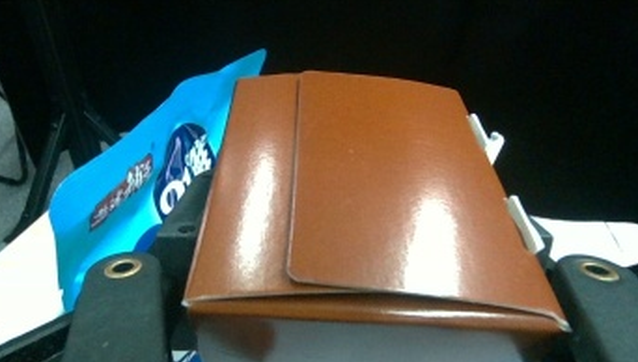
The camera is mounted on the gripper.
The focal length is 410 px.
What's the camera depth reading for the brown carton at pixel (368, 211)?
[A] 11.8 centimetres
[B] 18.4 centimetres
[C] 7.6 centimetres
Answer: C
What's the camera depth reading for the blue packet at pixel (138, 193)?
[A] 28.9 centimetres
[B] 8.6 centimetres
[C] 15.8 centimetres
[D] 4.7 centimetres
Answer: C
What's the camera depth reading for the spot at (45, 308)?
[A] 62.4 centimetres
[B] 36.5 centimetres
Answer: B
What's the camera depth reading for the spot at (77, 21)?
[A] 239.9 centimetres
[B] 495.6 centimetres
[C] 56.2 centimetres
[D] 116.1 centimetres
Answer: D
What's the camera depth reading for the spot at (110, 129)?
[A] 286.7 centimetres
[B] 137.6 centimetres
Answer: B
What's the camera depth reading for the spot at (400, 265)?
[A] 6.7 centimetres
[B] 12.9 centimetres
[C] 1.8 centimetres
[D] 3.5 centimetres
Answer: A
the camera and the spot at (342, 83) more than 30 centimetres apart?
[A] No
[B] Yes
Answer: A
